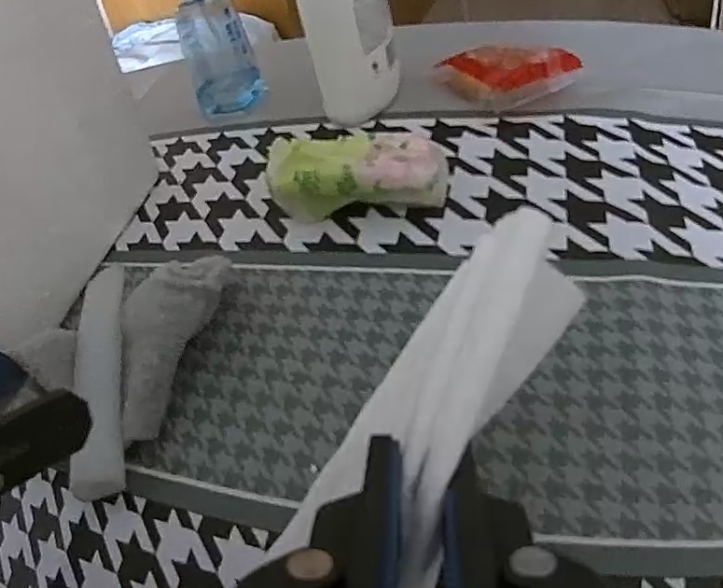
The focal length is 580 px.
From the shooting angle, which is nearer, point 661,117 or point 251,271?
point 251,271

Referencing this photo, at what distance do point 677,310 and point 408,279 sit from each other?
10.5cm

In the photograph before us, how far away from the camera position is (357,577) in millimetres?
73

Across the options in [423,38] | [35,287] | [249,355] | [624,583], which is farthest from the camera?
[423,38]

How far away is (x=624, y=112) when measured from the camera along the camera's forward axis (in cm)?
28.4

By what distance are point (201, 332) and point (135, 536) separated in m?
0.089

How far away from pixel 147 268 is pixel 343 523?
219mm

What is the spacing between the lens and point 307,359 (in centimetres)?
20.9

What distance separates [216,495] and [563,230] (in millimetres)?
170

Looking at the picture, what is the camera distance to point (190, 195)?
311mm

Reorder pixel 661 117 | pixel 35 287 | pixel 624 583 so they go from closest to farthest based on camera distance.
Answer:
pixel 624 583
pixel 35 287
pixel 661 117

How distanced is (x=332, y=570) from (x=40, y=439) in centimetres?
10.3

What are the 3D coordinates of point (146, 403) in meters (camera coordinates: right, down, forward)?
(-0.078, 0.039, 0.195)

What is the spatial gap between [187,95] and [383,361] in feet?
1.079

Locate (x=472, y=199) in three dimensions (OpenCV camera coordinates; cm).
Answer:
(5.0, -4.3, 25.4)

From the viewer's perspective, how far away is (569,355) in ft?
0.603

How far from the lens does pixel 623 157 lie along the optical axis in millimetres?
255

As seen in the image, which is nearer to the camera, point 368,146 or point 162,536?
point 162,536

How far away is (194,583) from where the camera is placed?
0.154 m

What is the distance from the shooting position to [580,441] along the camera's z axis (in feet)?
0.528

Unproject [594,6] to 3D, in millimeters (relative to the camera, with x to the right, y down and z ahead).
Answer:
(1116, -1435, 2396)

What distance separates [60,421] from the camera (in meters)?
0.141
